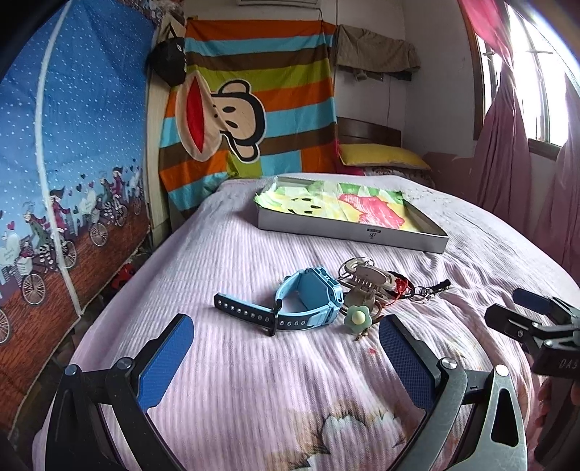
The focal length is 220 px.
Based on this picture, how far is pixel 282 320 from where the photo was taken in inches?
6.58

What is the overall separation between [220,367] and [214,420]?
3.9cm

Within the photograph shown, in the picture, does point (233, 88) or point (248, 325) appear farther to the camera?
point (233, 88)

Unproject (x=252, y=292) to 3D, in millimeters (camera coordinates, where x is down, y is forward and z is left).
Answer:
(38, 209, 32)

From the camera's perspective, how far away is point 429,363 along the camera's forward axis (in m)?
0.063

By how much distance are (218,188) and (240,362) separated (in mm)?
1250

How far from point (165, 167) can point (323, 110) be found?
3.904 ft

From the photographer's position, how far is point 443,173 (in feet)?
4.042

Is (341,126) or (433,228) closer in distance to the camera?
(433,228)

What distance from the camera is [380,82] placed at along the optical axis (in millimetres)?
1434

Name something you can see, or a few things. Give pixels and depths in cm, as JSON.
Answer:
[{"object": "pink bedspread", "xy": [254, 380], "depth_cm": 12.9}, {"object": "green flower charm", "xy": [357, 319], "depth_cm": 17.6}]

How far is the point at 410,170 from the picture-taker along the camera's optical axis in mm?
1293

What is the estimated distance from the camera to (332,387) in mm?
131

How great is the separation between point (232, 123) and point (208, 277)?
1.486 meters

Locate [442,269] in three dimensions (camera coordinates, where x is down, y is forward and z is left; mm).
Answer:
(27, 295, -250)

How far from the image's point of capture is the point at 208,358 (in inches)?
5.40

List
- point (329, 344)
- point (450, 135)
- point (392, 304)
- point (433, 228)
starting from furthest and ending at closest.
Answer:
1. point (450, 135)
2. point (433, 228)
3. point (392, 304)
4. point (329, 344)

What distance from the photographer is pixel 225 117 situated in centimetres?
130.0
